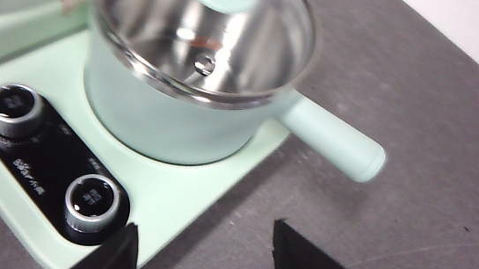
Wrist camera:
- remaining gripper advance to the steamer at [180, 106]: 129 mm
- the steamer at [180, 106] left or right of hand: left
